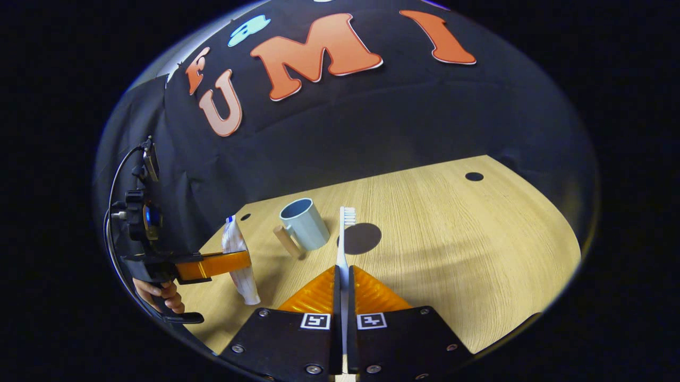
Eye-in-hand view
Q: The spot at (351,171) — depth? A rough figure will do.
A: Roughly 56 centimeters from the viewpoint.
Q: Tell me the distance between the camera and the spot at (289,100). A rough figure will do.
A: Maybe 41 centimeters.
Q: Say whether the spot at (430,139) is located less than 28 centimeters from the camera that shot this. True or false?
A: False
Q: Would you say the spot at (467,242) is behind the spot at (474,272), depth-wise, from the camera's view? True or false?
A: True
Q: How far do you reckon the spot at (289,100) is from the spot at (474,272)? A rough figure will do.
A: ~61 centimeters
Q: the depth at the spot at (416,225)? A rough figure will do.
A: Approximately 29 centimeters.
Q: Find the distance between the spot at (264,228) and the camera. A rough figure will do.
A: That's 46 centimeters.
